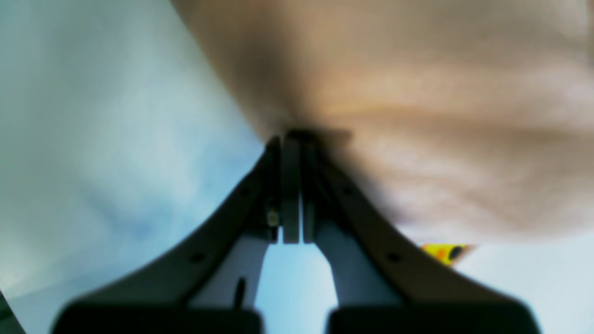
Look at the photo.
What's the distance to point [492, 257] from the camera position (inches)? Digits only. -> 5.1
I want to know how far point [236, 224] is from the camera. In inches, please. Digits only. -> 2.8
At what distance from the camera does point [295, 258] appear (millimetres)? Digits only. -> 152
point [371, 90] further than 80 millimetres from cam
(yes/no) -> yes
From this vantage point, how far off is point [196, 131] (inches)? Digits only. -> 5.5
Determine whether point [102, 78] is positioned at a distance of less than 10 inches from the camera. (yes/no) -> yes
